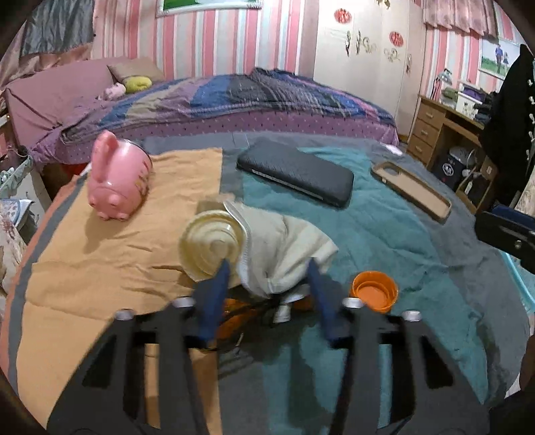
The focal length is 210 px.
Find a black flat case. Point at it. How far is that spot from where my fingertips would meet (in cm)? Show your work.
Where the fingertips would meet: pixel (267, 267), depth: about 13.1 cm
Black flat case: pixel (297, 172), depth: about 25.5 cm
Forward = object depth - fingertip depth = 25.5 - 13.1 = 12.4 cm
Right of the fingertips: about 3.8 cm
Down from the fingertips: about -8.6 cm
Straight-line distance = sqrt(forward^2 + right^2 + down^2) = sqrt(12.4^2 + 3.8^2 + (-8.6)^2) = 15.6 cm
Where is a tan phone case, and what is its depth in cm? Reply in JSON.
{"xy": [411, 190], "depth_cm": 26.6}
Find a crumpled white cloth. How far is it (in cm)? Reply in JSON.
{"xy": [284, 241], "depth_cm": 13.9}
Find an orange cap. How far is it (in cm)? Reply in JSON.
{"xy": [374, 291], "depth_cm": 14.6}
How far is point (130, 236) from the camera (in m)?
0.174
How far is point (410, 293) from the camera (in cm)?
14.5
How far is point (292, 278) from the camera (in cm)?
11.6
